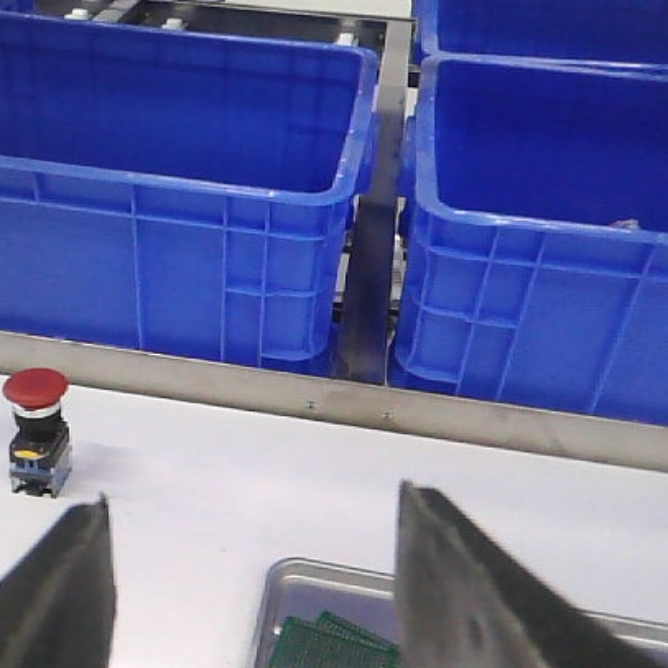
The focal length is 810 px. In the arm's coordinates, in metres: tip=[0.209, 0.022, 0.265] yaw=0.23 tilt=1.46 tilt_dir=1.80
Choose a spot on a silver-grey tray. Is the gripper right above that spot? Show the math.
Silver-grey tray: pixel (303, 589)
Spot straight below the gripper: below the picture
Error right in the picture ≈ 0.037 m
Error up in the picture ≈ 0.253 m
Picture right, in the arm's axes = (cos(yaw), sin(yaw)) = (cos(0.23), sin(0.23)) = (0.974, 0.228)
Picture up, in the arm's axes = (-sin(yaw), cos(yaw)) = (-0.228, 0.974)
Move = error right · picture right + error up · picture up = 0.037 · (0.974, 0.228) + 0.253 · (-0.228, 0.974) = (-0.022, 0.255) m
Target = tip + move = (0.209, 0.022) + (-0.022, 0.255) = (0.187, 0.277) m
Length of the move = √((-0.022)² + 0.255²) = 0.256 m
Lined up (within 0.02 m)? 0.256 ≥ 0.02, so no
